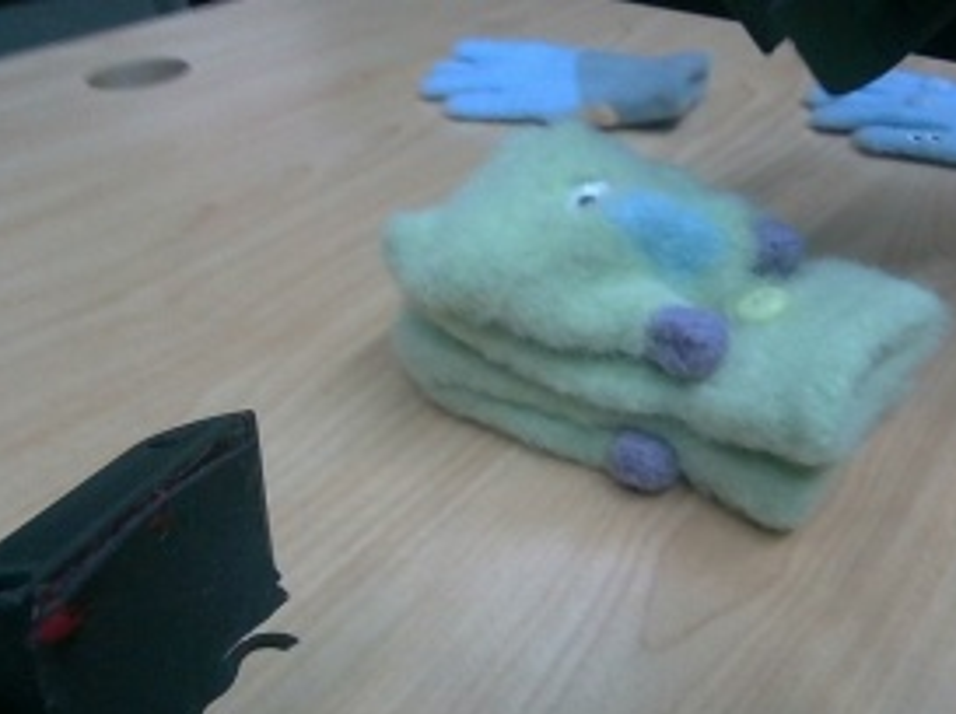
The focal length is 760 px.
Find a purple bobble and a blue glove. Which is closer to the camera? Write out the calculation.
Purple bobble: pixel (639, 453), depth ~ 16.3 cm
Blue glove: pixel (506, 78), depth ~ 34.6 cm
Depths: 16.3 < 34.6
Closer: purple bobble
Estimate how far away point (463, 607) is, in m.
0.148
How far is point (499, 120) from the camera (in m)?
0.330
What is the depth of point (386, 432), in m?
0.184
